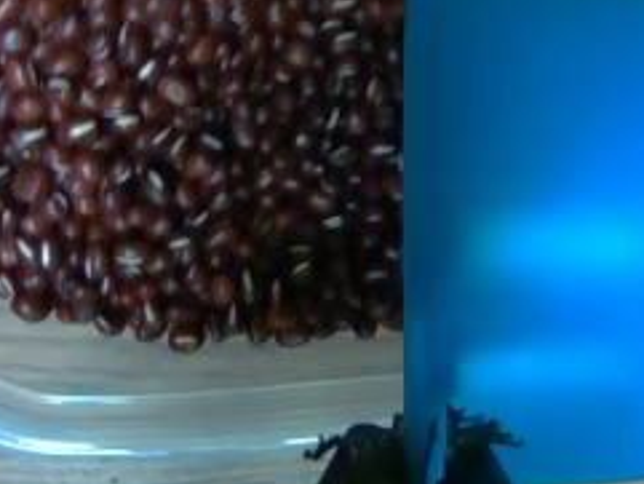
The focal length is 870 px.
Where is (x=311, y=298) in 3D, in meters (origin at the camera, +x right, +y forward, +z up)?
(-0.002, 0.195, -0.012)

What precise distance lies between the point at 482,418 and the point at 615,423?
0.019 meters

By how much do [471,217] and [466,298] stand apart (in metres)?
0.010

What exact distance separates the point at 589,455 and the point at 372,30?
100 mm

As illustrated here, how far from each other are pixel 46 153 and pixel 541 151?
0.108m

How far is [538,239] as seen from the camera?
0.356 ft

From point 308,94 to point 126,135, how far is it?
0.122 ft

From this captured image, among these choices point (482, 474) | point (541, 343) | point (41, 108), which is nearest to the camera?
point (482, 474)

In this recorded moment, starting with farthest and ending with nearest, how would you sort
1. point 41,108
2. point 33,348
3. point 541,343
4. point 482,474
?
point 33,348, point 41,108, point 541,343, point 482,474

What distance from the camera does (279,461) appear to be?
0.871ft

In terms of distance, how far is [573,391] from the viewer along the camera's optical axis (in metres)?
0.114

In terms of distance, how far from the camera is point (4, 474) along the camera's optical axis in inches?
10.22

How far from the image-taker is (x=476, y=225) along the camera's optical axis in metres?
0.109

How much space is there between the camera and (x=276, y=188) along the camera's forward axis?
0.614 feet

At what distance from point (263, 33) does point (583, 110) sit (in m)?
0.085

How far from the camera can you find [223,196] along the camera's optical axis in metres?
0.185

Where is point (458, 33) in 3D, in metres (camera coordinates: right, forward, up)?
(0.019, 0.116, 0.029)

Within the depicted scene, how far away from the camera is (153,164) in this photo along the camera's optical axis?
0.180 metres

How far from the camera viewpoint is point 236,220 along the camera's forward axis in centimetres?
18.7

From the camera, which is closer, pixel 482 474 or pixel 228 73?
pixel 482 474

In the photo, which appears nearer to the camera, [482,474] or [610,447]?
[482,474]

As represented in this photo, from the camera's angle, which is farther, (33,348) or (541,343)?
(33,348)

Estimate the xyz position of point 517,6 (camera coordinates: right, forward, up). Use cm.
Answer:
(2.8, 11.8, 3.3)
